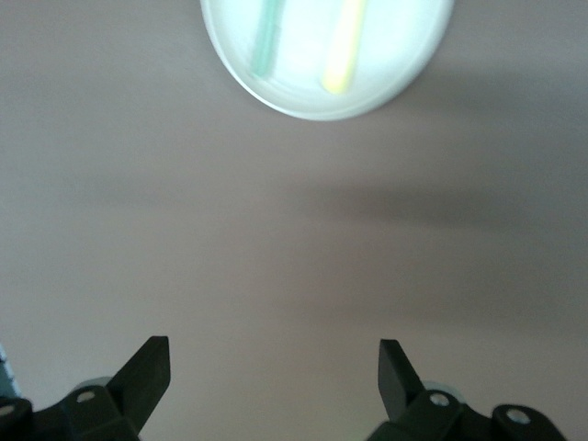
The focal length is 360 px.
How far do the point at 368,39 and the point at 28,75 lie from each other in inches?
13.80

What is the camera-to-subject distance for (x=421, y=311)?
409 millimetres

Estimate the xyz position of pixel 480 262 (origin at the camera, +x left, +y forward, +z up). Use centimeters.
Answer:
(-19.5, 37.5, -4.0)

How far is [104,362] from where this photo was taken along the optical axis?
52.1 cm

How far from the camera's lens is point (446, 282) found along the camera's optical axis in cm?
39.0

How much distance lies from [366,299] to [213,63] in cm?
29.9

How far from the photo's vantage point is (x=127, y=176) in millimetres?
398

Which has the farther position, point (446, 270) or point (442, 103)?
point (446, 270)

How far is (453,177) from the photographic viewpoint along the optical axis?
0.35 meters

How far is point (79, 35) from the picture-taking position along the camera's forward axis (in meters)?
0.35

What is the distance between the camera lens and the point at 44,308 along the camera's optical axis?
1.629ft

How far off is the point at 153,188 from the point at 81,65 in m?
0.14

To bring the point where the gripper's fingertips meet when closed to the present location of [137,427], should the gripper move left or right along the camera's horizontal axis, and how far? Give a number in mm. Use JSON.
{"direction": "left", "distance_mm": 48}

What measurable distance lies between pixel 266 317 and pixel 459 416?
14.22 inches

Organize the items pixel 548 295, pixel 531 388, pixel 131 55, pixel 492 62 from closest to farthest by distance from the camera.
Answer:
1. pixel 492 62
2. pixel 131 55
3. pixel 548 295
4. pixel 531 388

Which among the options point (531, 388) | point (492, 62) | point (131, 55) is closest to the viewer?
point (492, 62)

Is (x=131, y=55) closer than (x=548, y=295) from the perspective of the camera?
Yes

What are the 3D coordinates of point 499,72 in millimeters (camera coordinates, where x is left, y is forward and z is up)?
(-175, 305, 132)

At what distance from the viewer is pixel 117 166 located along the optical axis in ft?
1.30

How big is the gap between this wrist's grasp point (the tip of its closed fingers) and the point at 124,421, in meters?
0.09

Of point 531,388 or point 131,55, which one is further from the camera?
point 531,388

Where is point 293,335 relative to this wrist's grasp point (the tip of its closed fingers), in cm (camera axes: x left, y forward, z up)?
(-0.6, 28.5, -7.8)

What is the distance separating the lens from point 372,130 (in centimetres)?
34.1

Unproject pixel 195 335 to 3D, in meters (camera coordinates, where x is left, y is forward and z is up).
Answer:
(0.136, 0.474, -0.149)

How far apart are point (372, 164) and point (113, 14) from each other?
0.941 ft

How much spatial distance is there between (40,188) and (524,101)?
0.52 meters

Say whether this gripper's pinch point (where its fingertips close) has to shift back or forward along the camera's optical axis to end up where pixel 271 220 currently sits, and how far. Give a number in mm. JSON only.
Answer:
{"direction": "forward", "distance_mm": 228}
